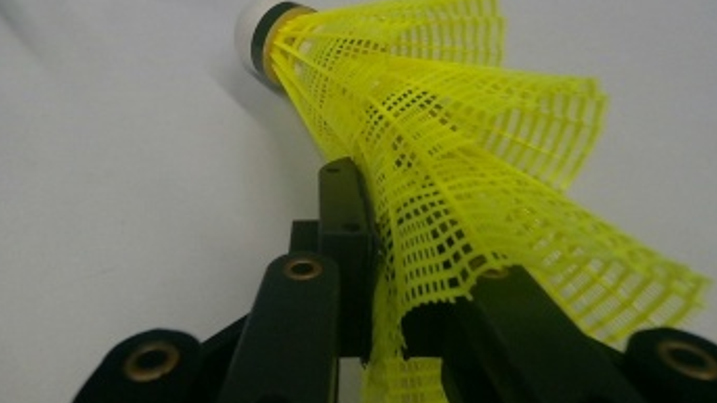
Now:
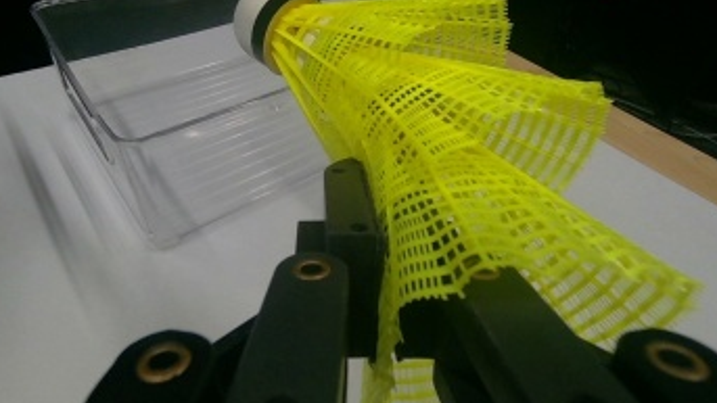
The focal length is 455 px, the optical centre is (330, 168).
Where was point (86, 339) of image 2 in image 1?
[41, 86]
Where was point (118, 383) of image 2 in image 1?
on the gripper
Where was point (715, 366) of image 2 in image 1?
on the gripper
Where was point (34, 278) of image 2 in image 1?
out of view
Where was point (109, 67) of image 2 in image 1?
out of view
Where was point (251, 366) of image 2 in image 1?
on the gripper
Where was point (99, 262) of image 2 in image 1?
[47, 8]
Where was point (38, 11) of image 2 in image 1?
out of view
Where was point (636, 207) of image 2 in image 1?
out of view
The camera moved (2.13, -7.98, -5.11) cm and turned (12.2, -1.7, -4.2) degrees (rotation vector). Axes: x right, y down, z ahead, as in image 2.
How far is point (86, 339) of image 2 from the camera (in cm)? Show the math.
Match in image 1: (41, 86)
Lens distortion: small
Without the rotation = (41, 86) rotated by (-12.2, 1.7, 4.2) degrees = (68, 165)
Shift in y = 165 − 339 = -174 px
Pixels from centre = 165 − 168 = -3 px
Depth = (focal length × move down − pixels from centre × move ahead) / shift = (455 × (-7.98) − (-3) × (-5.11)) / (-174) = (-3630.9 − 15.33) / (-174) = -3646.23 / (-174) = 21.0 cm
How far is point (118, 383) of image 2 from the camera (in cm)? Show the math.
Match in image 1: it moves with the camera, so can't triangulate
Estimated depth ≈ 5.2 cm
